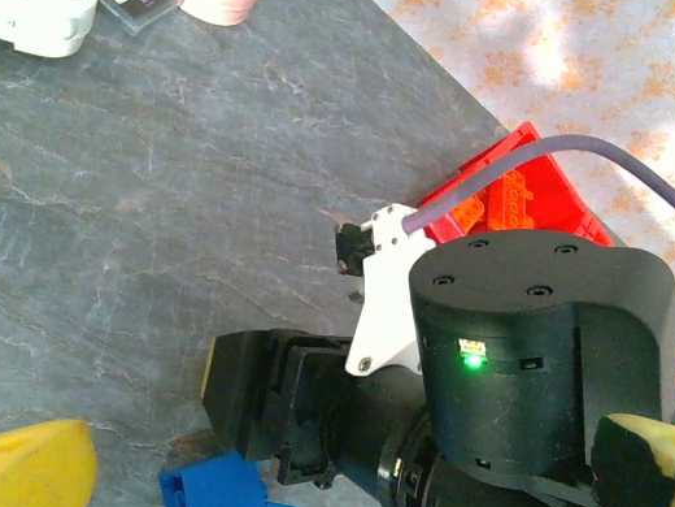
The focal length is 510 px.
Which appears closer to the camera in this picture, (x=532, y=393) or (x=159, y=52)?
(x=532, y=393)

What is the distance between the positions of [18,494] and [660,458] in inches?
3.74

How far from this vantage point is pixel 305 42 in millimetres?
475

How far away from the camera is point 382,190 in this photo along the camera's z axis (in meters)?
0.458

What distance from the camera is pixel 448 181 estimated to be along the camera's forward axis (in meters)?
0.530

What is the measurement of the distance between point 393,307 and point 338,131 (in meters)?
0.258

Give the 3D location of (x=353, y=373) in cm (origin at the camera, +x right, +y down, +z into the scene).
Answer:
(0.7, 5.3, 22.6)

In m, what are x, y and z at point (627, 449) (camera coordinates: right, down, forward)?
(0.046, 0.031, 0.080)

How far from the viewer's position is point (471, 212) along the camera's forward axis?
0.469 meters

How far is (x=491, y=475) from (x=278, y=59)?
387 millimetres

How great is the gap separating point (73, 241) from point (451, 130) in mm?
424

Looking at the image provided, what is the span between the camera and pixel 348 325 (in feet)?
1.226

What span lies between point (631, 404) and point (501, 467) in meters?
0.039

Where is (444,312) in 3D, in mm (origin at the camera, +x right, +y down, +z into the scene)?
(29, 16, 136)

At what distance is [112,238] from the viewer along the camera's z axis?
0.292m

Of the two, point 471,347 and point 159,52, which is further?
point 159,52

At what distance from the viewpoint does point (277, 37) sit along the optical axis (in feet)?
1.484

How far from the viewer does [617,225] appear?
0.776 metres

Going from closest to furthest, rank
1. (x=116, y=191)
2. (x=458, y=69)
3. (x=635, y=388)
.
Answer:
(x=635, y=388)
(x=116, y=191)
(x=458, y=69)

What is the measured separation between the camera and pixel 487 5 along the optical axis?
1.920 ft

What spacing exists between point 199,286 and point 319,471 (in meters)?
0.139

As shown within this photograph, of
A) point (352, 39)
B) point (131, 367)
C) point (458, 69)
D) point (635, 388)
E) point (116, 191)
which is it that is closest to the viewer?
point (635, 388)

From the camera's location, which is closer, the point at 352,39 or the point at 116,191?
the point at 116,191
